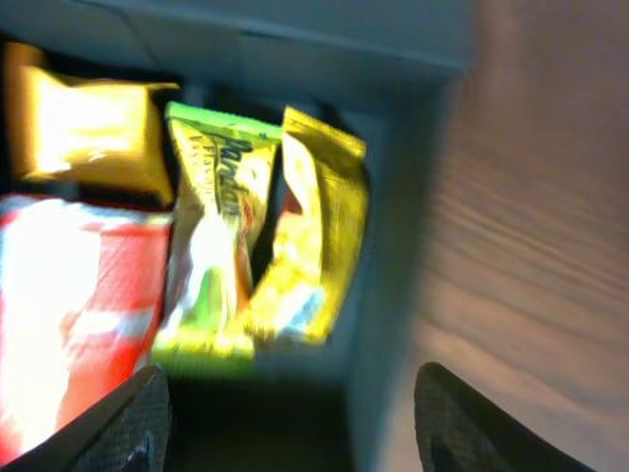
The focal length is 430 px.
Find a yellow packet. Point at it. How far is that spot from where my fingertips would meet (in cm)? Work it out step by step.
Where the fingertips would meet: at (285, 396), depth ≈ 9.5 cm
Yellow packet: at (84, 122), depth ≈ 18.8 cm
Forward = object depth - fingertip depth = 18.8 - 9.5 = 9.3 cm
Right of the fingertips ≈ -8.8 cm
Down from the fingertips ≈ -8.5 cm
Straight-line distance = √(forward² + right² + down²) = √(9.3² + (-8.8)² + (-8.5)²) = 15.4 cm
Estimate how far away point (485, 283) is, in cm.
24.0
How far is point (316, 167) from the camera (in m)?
0.19
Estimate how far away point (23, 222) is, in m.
0.16
